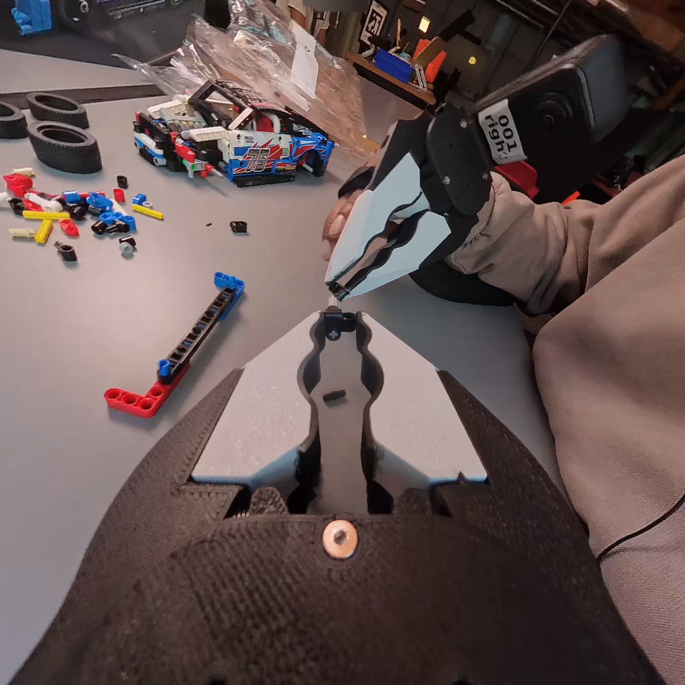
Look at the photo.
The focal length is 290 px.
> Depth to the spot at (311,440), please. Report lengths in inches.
3 inches
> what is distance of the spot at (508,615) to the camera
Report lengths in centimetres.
4 centimetres
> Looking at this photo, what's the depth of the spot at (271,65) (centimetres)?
43 centimetres
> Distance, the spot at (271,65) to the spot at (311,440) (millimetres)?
579 millimetres
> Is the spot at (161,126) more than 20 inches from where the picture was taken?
No
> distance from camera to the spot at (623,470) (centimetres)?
19 centimetres
